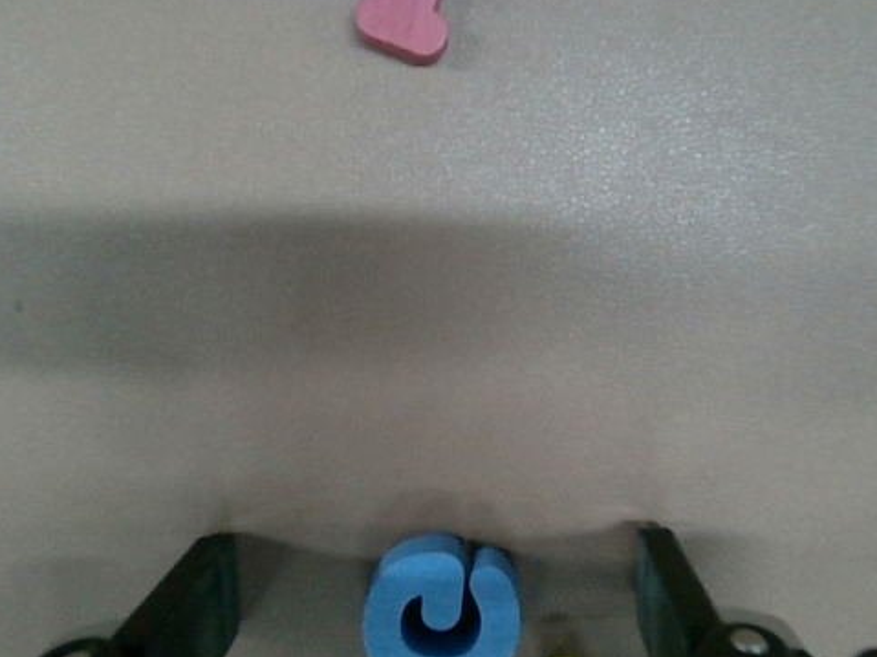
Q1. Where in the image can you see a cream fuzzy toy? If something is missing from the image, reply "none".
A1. none

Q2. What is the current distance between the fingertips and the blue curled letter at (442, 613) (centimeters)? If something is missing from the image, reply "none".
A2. roughly 2.4cm

